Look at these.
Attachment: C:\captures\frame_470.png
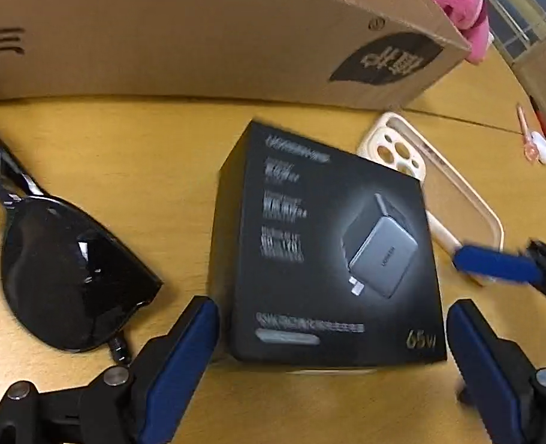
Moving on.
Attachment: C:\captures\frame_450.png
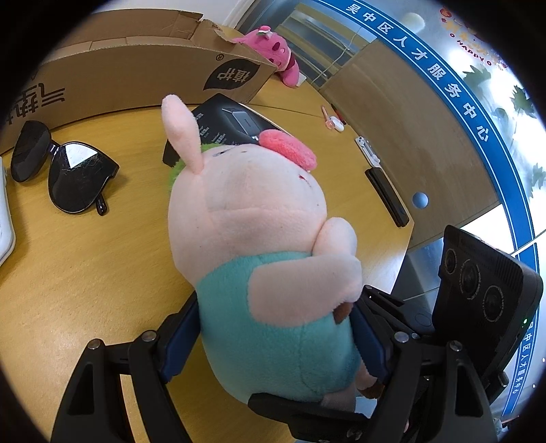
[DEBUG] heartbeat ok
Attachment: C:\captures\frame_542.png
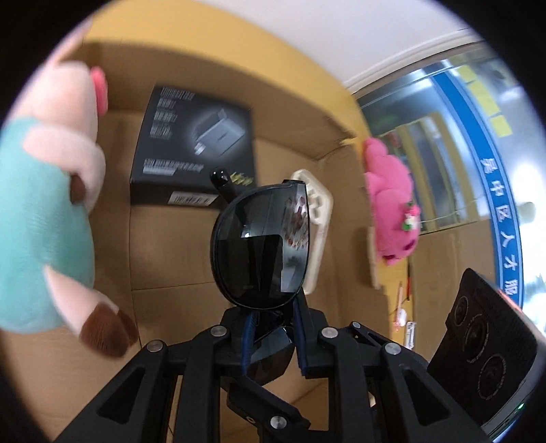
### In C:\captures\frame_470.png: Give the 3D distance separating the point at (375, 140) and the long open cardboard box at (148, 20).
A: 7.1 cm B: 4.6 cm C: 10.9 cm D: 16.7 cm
D

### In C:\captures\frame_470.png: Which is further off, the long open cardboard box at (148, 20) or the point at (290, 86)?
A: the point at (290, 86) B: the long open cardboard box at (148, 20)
A

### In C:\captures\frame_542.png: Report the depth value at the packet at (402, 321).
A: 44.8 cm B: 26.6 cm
A

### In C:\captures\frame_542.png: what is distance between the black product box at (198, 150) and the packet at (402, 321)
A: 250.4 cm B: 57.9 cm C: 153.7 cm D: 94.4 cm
B

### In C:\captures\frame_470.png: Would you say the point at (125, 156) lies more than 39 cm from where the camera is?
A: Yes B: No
B

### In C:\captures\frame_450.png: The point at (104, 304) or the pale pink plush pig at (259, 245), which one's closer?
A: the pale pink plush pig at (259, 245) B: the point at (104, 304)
A

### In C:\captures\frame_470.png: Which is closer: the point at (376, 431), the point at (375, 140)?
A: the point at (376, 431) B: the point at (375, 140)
A

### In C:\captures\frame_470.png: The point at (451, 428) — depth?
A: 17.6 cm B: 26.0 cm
A

